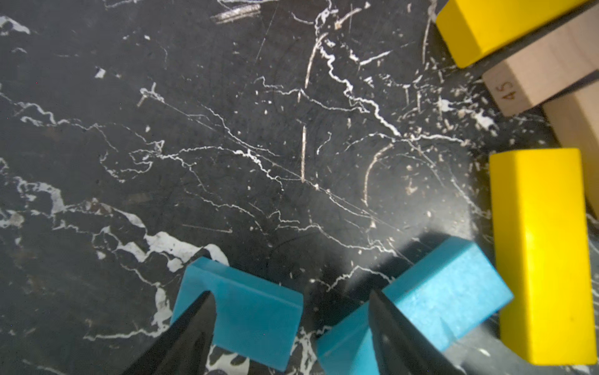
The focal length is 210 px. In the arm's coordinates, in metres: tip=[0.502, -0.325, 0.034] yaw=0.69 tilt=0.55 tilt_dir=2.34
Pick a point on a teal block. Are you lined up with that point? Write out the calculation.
Teal block: pixel (259, 307)
Going straight down, the gripper lands at: (294, 295)
Gap right in the picture ≈ -0.016 m
Gap up in the picture ≈ -0.004 m
Picture right, in the arm's axes = (cos(yaw), sin(yaw)) = (cos(0.69), sin(0.69)) = (0.771, 0.637)
Picture up, in the arm's axes = (-sin(yaw), cos(yaw)) = (-0.637, 0.771)
Move = gap right × picture right + gap up × picture up = -0.016 × (0.771, 0.637) + (-0.004) × (-0.637, 0.771) = (-0.010, -0.013) m
Target = tip + move = (0.502, -0.325) + (-0.010, -0.013) = (0.492, -0.338) m
Length of the move = √((-0.010)² + (-0.013)²) = 0.016 m
Lined up (within 0.02 m)? 0.016 < 0.02, so yes
